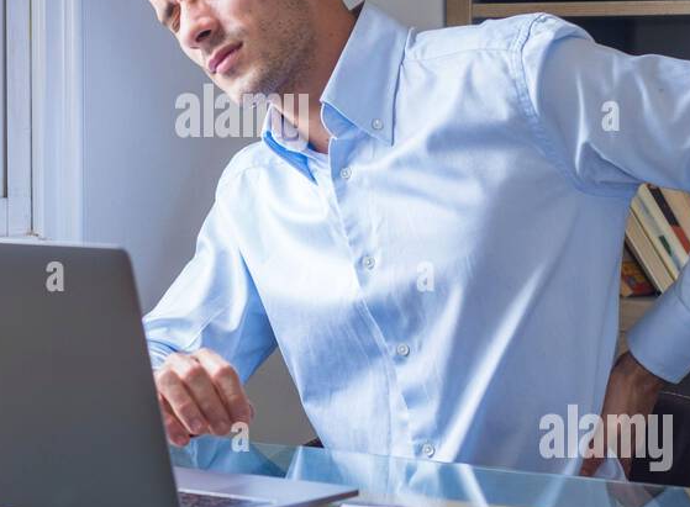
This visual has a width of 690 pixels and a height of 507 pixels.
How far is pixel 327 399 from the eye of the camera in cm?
196

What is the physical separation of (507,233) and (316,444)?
0.64m

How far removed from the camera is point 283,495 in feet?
4.32

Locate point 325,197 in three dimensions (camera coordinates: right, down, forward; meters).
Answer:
(-0.02, -0.06, 1.91)

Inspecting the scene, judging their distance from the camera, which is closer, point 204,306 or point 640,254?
point 204,306

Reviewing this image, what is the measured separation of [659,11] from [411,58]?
0.75 metres

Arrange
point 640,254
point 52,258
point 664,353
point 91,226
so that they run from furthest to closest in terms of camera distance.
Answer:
point 640,254 > point 91,226 > point 664,353 > point 52,258

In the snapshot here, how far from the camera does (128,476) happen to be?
1.20 m

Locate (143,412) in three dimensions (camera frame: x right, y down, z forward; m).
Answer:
(-0.14, 0.11, 1.16)

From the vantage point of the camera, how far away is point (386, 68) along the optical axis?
1.92 m

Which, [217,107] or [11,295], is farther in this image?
[217,107]

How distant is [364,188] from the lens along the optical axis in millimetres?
1887

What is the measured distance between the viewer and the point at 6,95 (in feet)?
6.92

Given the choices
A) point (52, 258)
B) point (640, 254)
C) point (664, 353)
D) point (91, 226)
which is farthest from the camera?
point (640, 254)

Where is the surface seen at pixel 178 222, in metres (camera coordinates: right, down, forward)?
(-0.23, -0.04, 2.28)

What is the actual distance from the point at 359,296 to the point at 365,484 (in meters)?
0.50

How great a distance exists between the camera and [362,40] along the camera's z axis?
191 centimetres

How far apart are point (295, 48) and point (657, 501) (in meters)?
0.80

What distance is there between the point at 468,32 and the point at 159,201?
56 cm

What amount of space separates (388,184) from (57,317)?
2.51ft

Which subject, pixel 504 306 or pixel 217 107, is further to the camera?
pixel 217 107

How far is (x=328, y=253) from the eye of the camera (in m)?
1.92

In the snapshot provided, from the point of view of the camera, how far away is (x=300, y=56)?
1.92 metres
